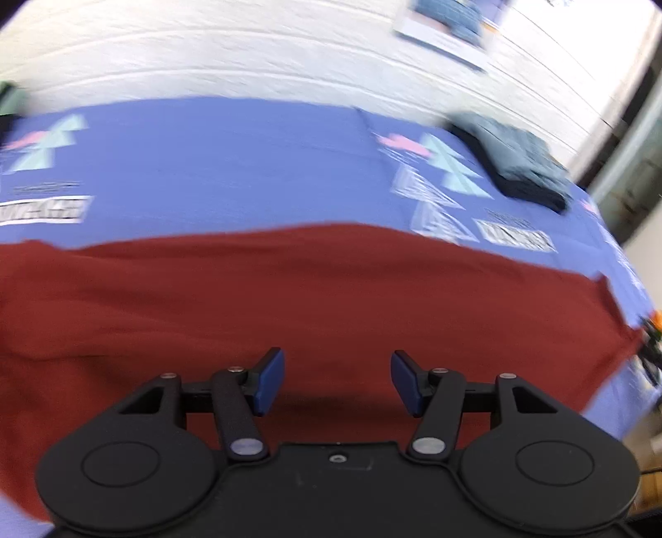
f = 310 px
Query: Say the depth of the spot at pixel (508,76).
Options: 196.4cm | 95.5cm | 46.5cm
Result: 46.5cm
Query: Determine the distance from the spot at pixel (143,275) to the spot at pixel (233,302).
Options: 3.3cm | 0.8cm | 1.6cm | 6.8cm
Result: 6.8cm
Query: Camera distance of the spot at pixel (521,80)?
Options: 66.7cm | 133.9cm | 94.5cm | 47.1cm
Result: 47.1cm
